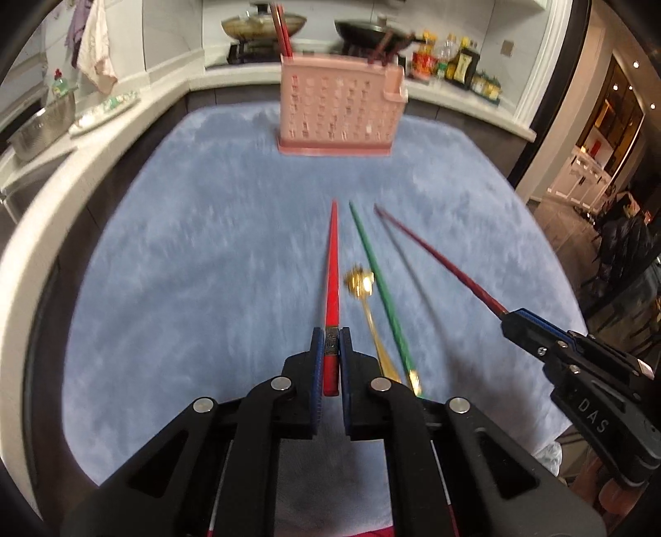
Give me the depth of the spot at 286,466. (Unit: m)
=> 0.142 m
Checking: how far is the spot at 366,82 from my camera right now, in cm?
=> 27.1 cm
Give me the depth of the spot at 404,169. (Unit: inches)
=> 14.5 in
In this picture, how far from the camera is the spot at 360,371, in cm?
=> 8.5 cm
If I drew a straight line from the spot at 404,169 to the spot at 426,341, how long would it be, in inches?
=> 10.7 in
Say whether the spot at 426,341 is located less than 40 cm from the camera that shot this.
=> yep
